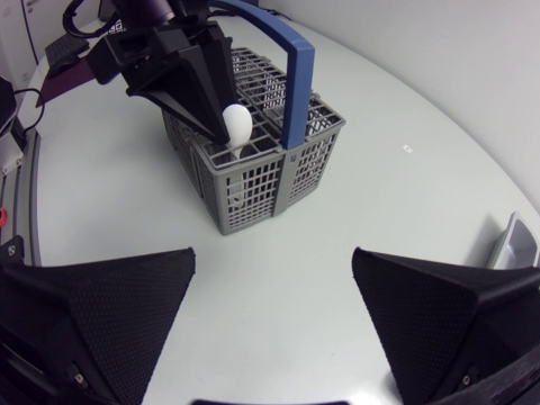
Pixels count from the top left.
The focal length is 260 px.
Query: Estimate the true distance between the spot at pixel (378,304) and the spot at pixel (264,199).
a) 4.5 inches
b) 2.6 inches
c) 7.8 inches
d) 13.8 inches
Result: c) 7.8 inches
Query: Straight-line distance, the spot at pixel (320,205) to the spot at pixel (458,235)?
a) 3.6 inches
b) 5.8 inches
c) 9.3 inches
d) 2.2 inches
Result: c) 9.3 inches
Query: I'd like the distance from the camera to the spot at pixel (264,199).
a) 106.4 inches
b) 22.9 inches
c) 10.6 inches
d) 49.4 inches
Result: c) 10.6 inches
